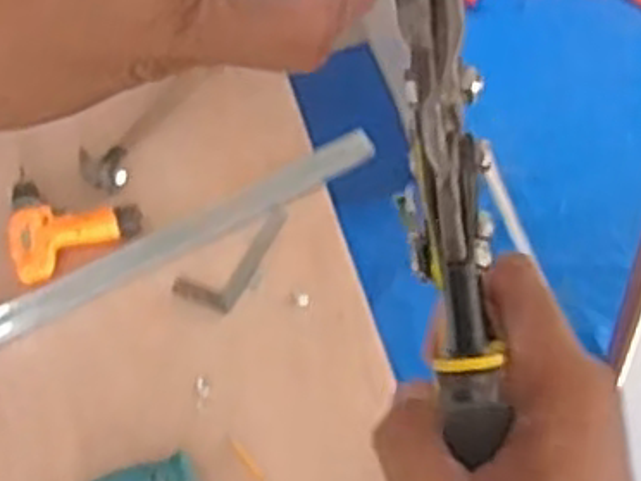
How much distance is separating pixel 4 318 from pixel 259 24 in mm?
1491

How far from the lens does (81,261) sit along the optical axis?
5.682 ft

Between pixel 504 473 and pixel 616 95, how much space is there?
254.7 centimetres

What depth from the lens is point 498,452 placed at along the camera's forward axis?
0.332 meters

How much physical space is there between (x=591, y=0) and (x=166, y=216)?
148.1 cm

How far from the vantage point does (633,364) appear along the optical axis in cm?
140.1

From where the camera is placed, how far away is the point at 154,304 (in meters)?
1.684

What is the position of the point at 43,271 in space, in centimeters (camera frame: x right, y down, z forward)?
(-42.1, 4.5, 172.0)

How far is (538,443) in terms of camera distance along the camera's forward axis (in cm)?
32.8

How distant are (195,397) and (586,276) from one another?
107.7 cm

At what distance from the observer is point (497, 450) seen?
332 mm

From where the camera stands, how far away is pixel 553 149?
2585mm

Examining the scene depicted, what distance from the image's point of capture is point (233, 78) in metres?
1.785

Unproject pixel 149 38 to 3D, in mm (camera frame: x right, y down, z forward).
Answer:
(-42, -51, 270)

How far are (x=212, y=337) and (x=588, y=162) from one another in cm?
125.4

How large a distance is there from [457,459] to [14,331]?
1.424 meters

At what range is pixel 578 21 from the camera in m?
2.736

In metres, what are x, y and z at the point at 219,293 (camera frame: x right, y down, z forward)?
(-0.150, 0.081, 1.680)
